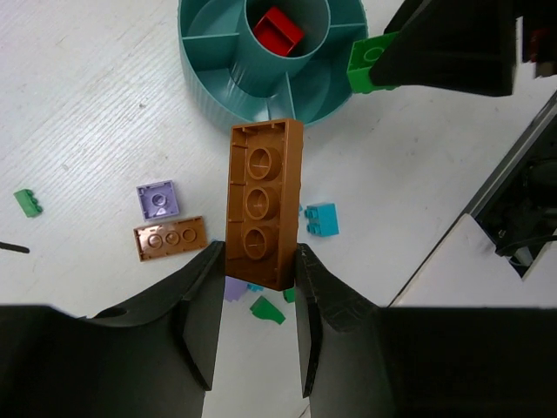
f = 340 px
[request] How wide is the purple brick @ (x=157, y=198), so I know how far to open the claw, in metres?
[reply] 0.032 metres
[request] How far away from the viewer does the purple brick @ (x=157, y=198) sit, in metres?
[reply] 0.317 metres
